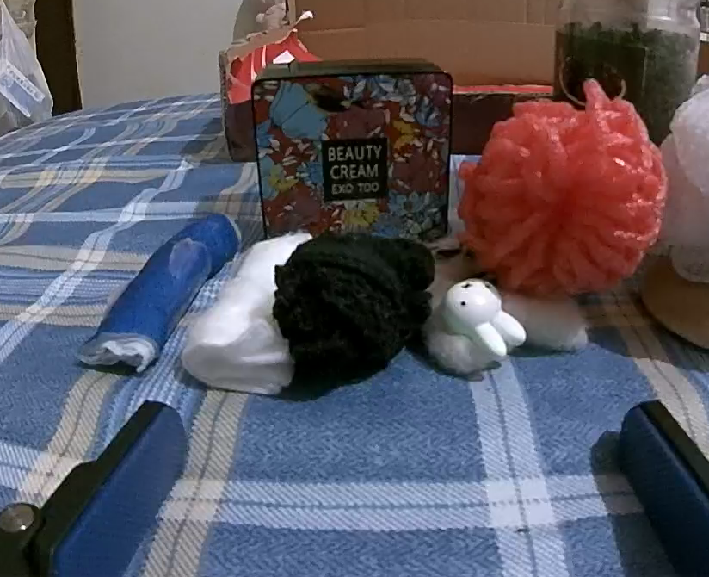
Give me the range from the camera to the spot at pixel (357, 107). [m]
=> Approximately 0.168 m
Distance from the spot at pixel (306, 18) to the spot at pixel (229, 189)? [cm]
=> Approximately 27.9 cm
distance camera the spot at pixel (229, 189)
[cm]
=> Approximately 25.5 cm
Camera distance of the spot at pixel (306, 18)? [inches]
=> Approximately 17.6 in
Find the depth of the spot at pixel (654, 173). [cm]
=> Approximately 11.1 cm
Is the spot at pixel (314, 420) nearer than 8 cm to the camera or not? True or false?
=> False
